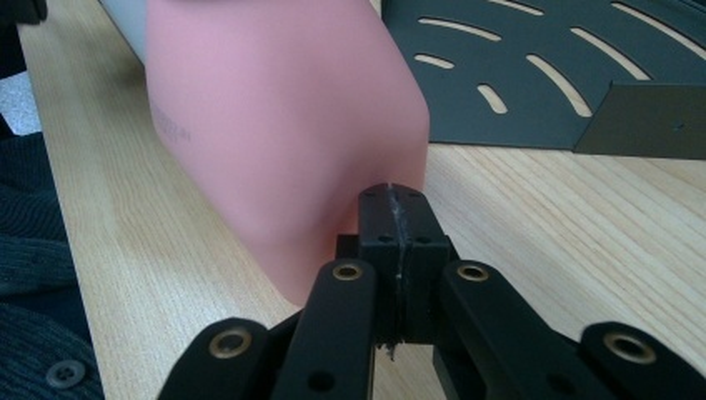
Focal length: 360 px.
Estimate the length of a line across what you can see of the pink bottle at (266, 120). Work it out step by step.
Physical size ≈ 6.7 cm
Opposite edges: (193, 178), (385, 28)
Size in the image = √((385 - 193)² + (178 - 28)²) = 244 px
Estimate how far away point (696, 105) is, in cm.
13.9
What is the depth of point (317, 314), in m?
0.060
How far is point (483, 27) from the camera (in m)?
0.233
